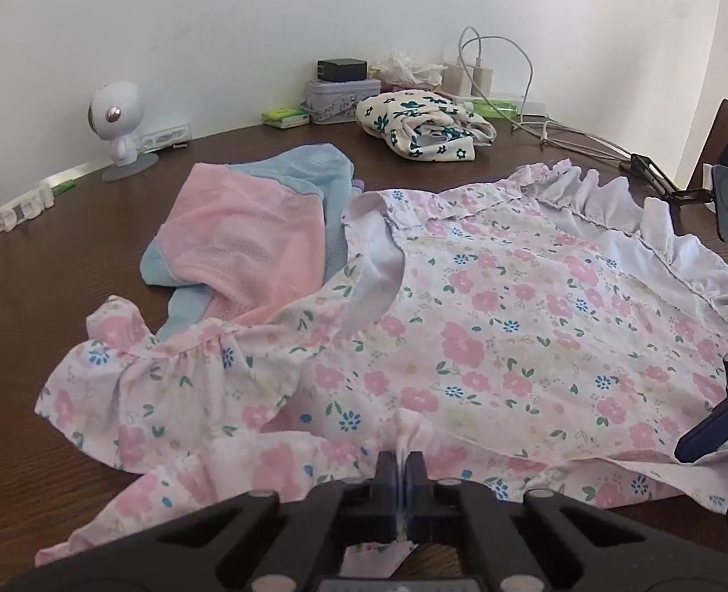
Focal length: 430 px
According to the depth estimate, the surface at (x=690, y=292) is 27.0 centimetres from the camera.
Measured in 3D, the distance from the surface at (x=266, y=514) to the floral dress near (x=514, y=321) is 19.7 centimetres.
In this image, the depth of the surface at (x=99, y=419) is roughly 14.6 centimetres.
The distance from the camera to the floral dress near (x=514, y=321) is 24.0 centimetres.
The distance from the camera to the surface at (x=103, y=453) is 14.4 centimetres.
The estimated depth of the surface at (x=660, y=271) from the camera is 28.7 centimetres.
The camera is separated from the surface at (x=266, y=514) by 7.9 centimetres.
